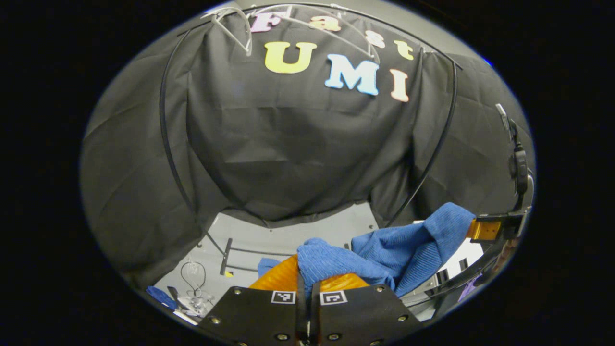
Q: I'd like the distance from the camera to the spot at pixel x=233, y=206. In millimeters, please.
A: 1096 millimeters
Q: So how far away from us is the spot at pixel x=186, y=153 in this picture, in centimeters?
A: 69.8 centimeters
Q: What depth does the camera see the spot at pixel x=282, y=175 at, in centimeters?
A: 98.7 centimeters
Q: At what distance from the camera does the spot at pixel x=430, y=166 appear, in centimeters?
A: 40.9 centimeters
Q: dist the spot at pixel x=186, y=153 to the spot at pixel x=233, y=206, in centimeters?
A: 60.4 centimeters
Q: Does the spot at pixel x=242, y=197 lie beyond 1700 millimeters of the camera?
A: no
